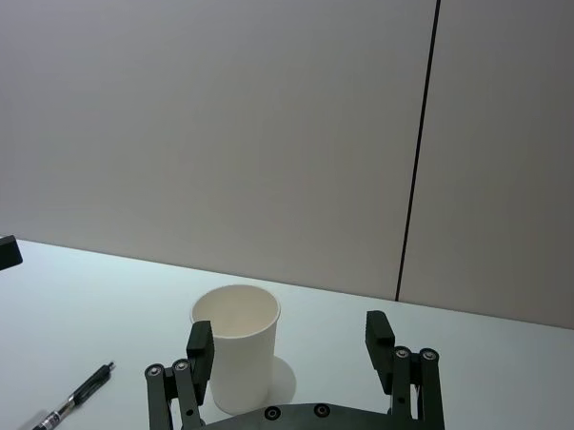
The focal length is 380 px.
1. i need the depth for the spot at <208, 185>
About 56.6 cm.
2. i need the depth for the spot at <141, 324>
About 50.7 cm.
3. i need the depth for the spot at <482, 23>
About 38.7 cm.
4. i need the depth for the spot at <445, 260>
About 50.7 cm.
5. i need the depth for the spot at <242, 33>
About 46.2 cm.
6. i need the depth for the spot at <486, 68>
About 40.2 cm.
